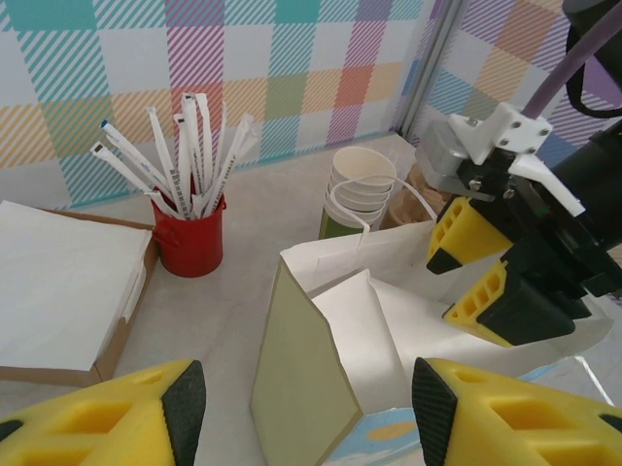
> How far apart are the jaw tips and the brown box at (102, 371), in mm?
About 391 millimeters straight-line.
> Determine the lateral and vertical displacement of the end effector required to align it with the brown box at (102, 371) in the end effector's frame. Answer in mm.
It's 215 millimeters left and 233 millimeters down in the gripper's frame.
